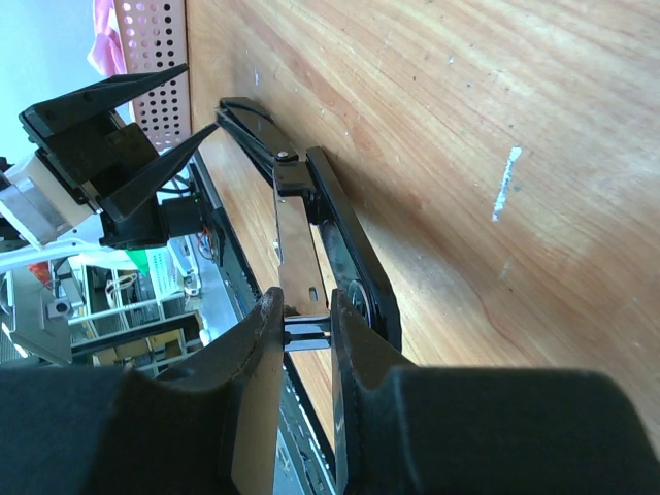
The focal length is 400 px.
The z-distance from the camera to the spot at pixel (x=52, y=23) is 652 millimetres.
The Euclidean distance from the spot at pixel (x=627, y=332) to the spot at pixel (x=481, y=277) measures 50 millimetres.
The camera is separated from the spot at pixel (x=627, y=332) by 106 millimetres.
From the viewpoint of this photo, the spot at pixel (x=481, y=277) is 149 millimetres away.
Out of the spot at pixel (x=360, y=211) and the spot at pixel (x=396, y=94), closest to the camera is the spot at pixel (x=396, y=94).
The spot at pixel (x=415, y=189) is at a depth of 173 millimetres.
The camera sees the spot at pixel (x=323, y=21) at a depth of 213 millimetres.
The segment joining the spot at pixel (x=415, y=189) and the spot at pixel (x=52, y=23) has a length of 765 millimetres.
